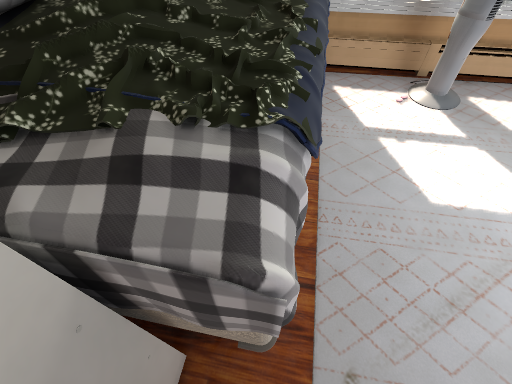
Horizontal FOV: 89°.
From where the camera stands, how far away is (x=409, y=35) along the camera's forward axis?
71.20 inches

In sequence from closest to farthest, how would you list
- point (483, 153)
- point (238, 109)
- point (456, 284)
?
point (238, 109) → point (456, 284) → point (483, 153)

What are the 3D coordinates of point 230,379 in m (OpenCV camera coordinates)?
(-0.079, 0.582, 0.814)

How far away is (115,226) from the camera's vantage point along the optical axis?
0.37 meters

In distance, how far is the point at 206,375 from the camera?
82.2 cm

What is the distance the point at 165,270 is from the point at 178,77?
0.40 m

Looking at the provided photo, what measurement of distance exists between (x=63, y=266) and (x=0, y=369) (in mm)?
164

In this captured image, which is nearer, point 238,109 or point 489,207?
point 238,109

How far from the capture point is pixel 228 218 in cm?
38.0

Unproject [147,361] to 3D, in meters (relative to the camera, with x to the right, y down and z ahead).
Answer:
(-0.242, 0.378, 0.585)

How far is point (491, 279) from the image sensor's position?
3.239 ft

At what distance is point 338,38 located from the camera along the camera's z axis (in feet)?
6.10

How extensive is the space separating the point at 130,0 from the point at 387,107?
152.9cm

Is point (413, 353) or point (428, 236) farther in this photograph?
point (428, 236)

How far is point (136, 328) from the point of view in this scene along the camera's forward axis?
1.698 ft

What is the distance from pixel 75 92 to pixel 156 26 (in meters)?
0.28

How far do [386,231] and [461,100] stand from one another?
125.5 centimetres

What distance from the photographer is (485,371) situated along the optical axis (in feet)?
2.66

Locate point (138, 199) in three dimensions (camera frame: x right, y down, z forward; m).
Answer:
(-0.175, 0.011, 0.390)

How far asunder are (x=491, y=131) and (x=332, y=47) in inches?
44.66

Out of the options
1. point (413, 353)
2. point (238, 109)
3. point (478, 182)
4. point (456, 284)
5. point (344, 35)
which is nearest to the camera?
point (238, 109)

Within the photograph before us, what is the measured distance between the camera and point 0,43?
644 millimetres
